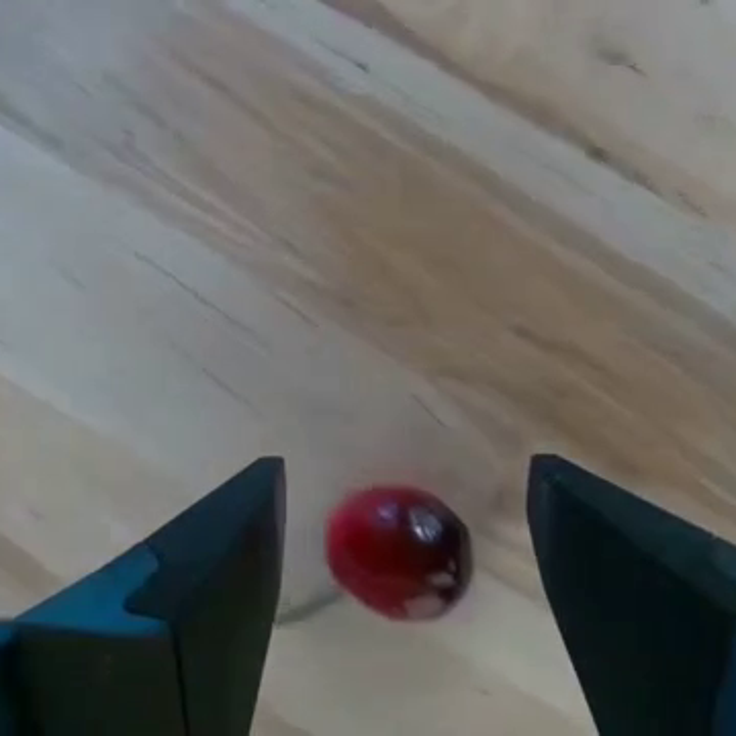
> Please say distance from gripper finger tip until the small red cherry. Answer in cm. A rough figure will do.
1 cm
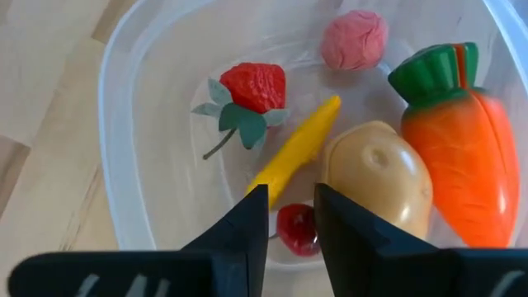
> Please say distance from gripper finger tip until the tupperware at pixel column 124, row 198. Answer in cm. A rough figure will do.
9 cm
